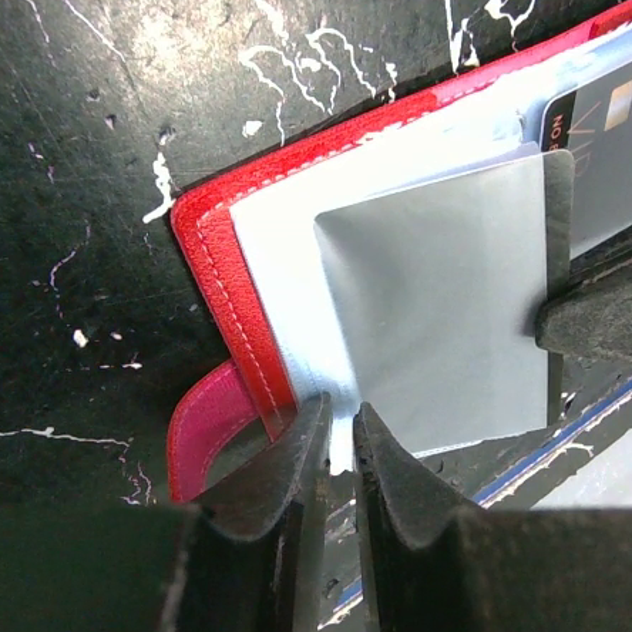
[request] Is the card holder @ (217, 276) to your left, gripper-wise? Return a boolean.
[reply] True
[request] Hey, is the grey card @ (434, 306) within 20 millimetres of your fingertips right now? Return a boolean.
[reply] False
